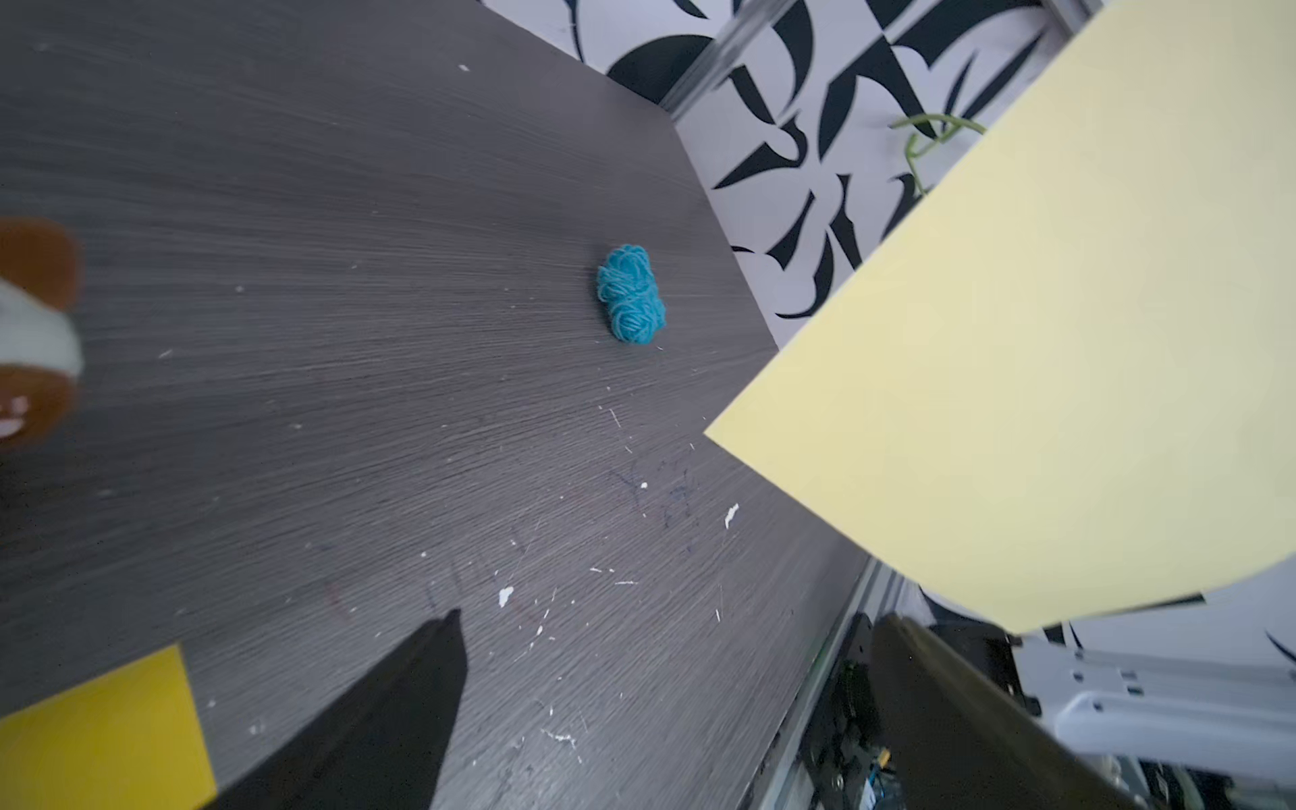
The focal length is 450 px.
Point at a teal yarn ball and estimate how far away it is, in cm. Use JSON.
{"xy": [630, 293], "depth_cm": 40.7}
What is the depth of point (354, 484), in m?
0.225
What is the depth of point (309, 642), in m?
0.190
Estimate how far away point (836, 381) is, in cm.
10.8
